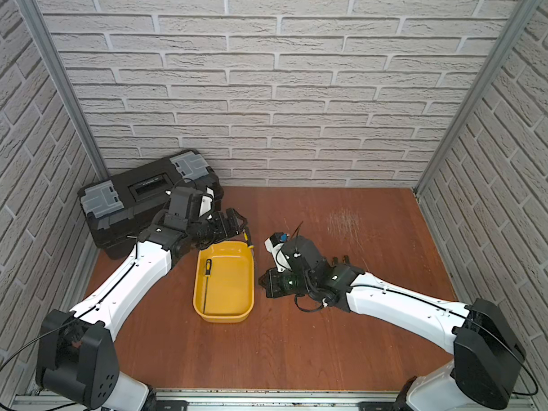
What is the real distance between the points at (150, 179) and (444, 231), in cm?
100.0
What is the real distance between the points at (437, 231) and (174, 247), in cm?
100.3
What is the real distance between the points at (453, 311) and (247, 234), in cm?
50.3
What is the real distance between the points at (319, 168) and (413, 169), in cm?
34.7
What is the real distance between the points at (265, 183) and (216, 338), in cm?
62.0
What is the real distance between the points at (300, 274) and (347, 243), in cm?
47.4
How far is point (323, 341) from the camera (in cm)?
87.6
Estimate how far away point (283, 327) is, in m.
0.900
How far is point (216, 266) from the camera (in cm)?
101.3
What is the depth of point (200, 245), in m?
0.720
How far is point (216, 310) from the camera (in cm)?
92.0
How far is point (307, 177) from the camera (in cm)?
123.7
